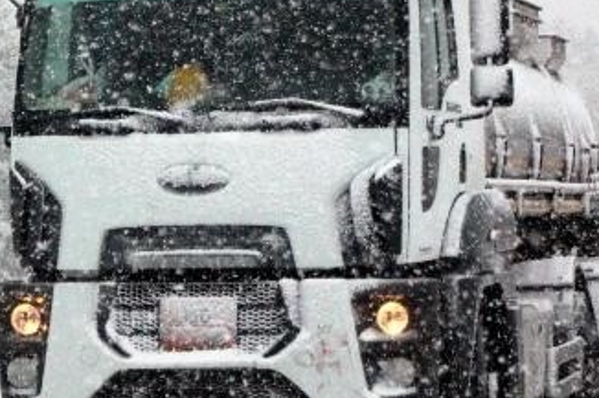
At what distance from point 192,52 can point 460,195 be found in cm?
180

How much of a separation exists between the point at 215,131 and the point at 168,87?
1.46ft

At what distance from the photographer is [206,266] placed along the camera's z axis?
922cm

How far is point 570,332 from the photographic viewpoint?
42.4 feet

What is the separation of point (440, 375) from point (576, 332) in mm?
3895

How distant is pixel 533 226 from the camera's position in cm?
1326

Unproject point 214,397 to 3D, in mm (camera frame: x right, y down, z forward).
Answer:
(-437, 1015, 9267)

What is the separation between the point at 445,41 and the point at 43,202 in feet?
7.78

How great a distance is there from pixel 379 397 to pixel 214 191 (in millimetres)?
1339

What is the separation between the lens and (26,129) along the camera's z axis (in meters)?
9.55

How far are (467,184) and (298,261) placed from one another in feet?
5.59

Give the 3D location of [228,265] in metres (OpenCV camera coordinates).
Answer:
(-0.36, 0.34, 9.21)

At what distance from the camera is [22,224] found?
31.1ft

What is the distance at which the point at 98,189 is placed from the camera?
9.33m

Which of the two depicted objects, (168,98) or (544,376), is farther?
(544,376)

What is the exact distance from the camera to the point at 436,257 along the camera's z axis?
32.3ft

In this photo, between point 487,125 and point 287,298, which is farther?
point 487,125

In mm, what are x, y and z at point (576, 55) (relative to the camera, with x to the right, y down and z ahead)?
(9918, -5148, 65693)

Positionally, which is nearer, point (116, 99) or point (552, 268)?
point (116, 99)

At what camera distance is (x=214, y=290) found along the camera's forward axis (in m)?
9.26

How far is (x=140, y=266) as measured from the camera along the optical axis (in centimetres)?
928
